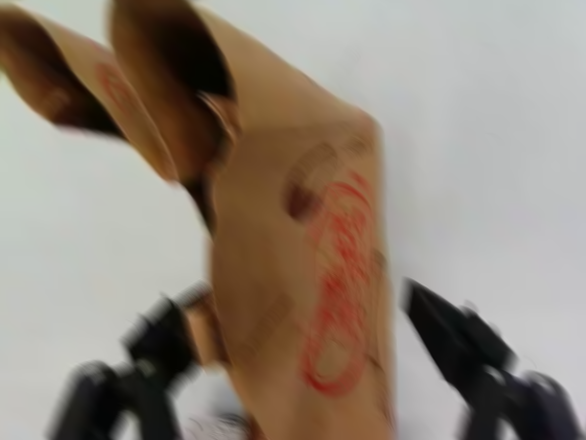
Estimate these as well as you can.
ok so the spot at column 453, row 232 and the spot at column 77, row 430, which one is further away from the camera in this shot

The spot at column 453, row 232

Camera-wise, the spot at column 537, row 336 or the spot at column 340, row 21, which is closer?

The spot at column 340, row 21

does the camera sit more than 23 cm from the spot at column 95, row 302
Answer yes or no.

Yes

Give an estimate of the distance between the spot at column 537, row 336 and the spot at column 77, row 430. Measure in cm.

62.3 cm

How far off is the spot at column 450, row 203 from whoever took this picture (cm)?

34.6 cm

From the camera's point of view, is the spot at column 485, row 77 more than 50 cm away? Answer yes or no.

No

